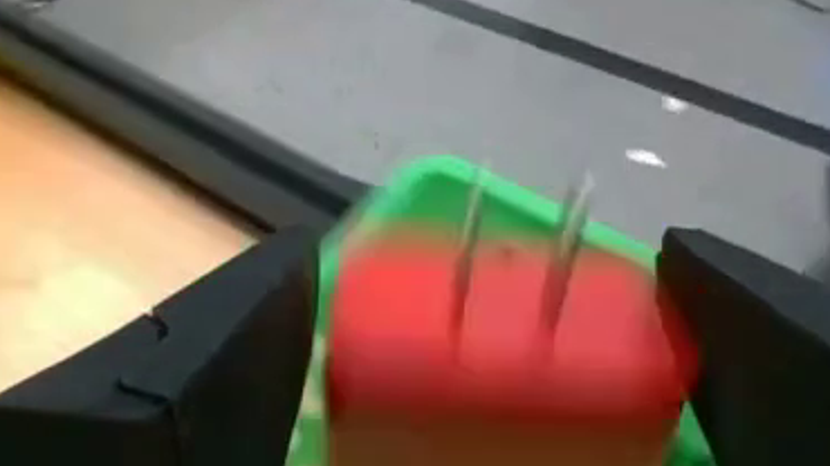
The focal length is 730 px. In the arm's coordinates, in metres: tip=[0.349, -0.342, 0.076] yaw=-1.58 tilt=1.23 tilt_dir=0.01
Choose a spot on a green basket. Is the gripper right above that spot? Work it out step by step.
Green basket: at (434, 204)
Where the gripper would land: (478, 456)
Gap right in the picture ≈ -0.007 m
Gap up in the picture ≈ 0.021 m
Picture right, in the arm's axes = (cos(yaw), sin(yaw)) = (cos(-1.58), sin(-1.58)) = (-0.009, -1.000)
Picture up, in the arm's axes = (-sin(yaw), cos(yaw)) = (1.000, -0.009)
Move = gap right × picture right + gap up × picture up = -0.007 × (-0.009, -1.000) + 0.021 × (1.000, -0.009) = (0.021, 0.007) m
Goal = tip + move = (0.349, -0.342) + (0.021, 0.007) = (0.370, -0.335) m
Length of the move = √(0.021² + 0.007²) = 0.022 m
Lined up (within 0.02 m)? 0.022 ≥ 0.02, so no
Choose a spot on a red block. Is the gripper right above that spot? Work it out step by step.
Red block: at (499, 337)
Where the gripper would land: (478, 456)
Gap right in the picture ≈ 0.000 m
Gap up in the picture ≈ -0.022 m (measured parallel to the ground, though from here the point appears above the landing spot)
Picture right, in the arm's axes = (cos(yaw), sin(yaw)) = (cos(-1.58), sin(-1.58)) = (-0.009, -1.000)
Picture up, in the arm's axes = (-sin(yaw), cos(yaw)) = (1.000, -0.009)
Move = gap right × picture right + gap up × picture up = 0.000 × (-0.009, -1.000) + (-0.022) × (1.000, -0.009) = (-0.022, 0.000) m
Goal = tip + move = (0.349, -0.342) + (-0.022, 0.000) = (0.327, -0.342) m
Length of the move = √((-0.022)² + 0.000²) = 0.022 m
Lined up (within 0.02 m)? 0.022 ≥ 0.02, so no
